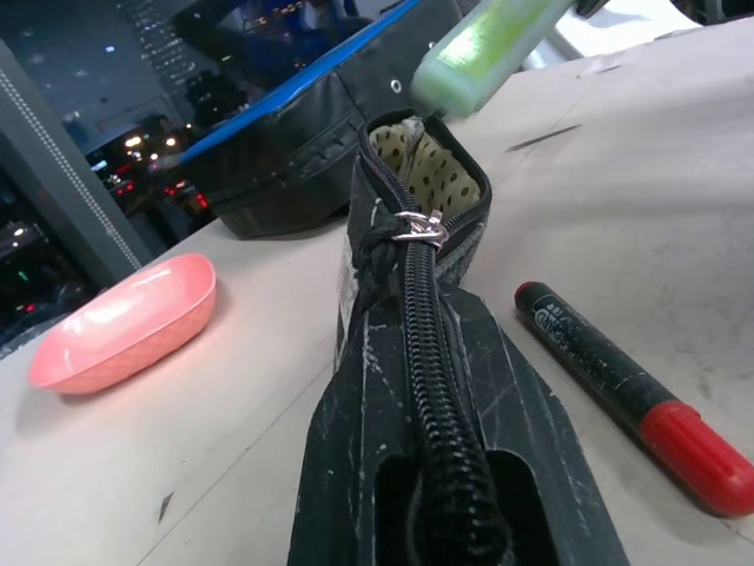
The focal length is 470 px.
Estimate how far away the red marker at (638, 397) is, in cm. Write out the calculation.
Physical size ≈ 1.9 cm
Endpoints: (617, 420), (655, 379)
Size in pixels = √((655 - 617)² + (420 - 379)²) = 56 px
Distance from the camera = focal length · physical size / size in pixels = 470 · 1.9 / 56 = 15.9 cm
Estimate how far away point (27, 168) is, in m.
0.722
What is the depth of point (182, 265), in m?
0.422
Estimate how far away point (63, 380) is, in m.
0.310
